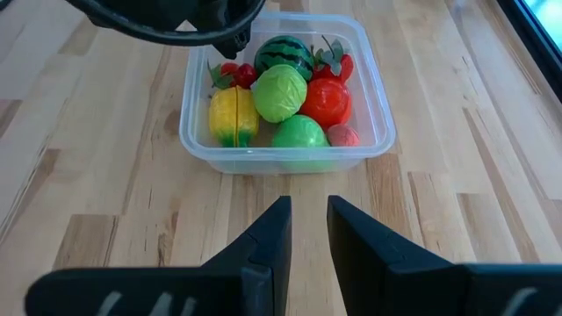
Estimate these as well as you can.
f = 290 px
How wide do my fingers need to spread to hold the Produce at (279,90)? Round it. 5 cm or so.
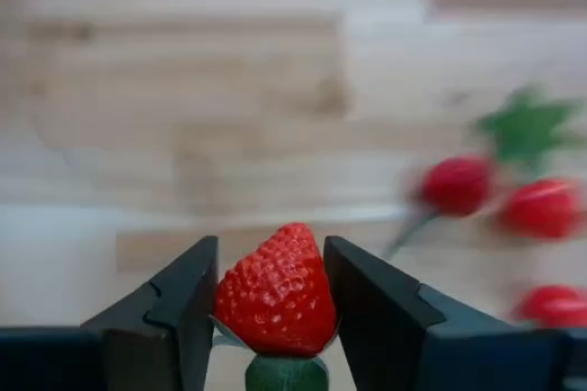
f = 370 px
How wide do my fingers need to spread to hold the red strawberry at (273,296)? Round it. 3 cm or so.
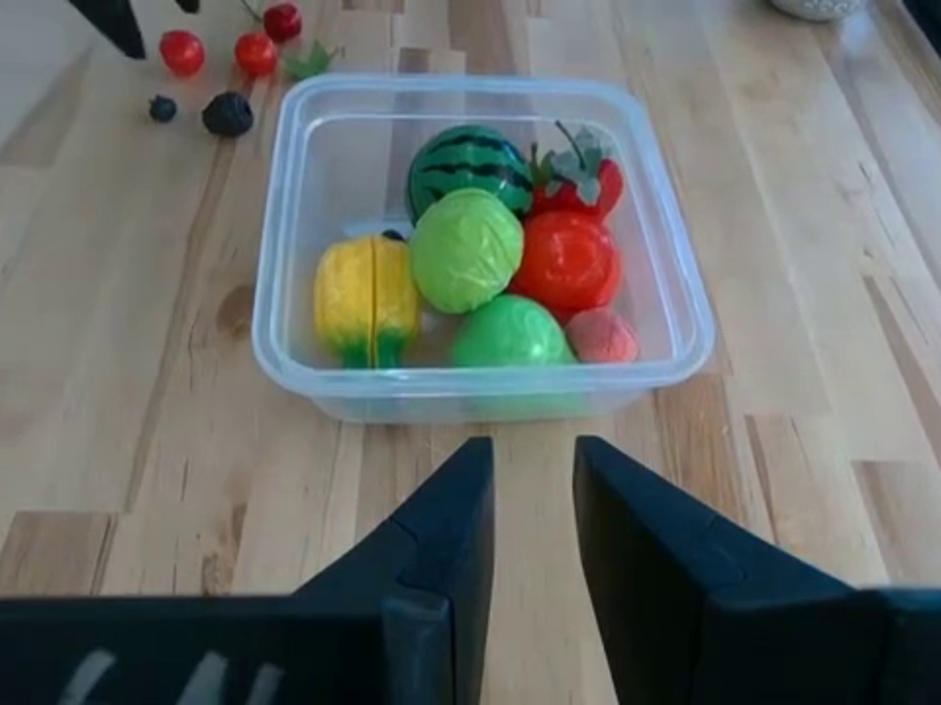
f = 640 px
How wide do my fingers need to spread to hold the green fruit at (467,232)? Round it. 5 cm or so.
